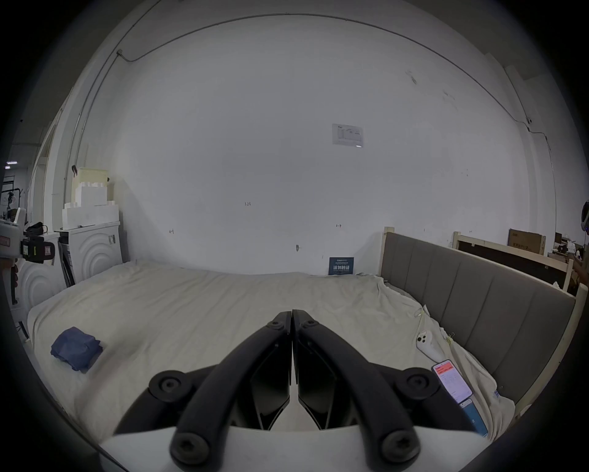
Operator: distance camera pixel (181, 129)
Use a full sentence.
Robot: The scene depth at pixel (181, 129) is 101.3 cm.
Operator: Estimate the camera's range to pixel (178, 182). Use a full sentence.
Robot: The estimated depth of pixel (178, 182) from the camera is 108.5 cm.
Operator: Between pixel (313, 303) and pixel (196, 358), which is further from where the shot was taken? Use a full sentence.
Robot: Of pixel (196, 358) and pixel (313, 303), the more remote from the camera is pixel (313, 303).
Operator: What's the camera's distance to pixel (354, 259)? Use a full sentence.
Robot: Pixel (354, 259) appears at a camera distance of 117.8 cm.
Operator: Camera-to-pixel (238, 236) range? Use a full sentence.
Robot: The depth of pixel (238, 236) is 114.8 cm.
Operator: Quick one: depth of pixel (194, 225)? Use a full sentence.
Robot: The depth of pixel (194, 225) is 113.5 cm.
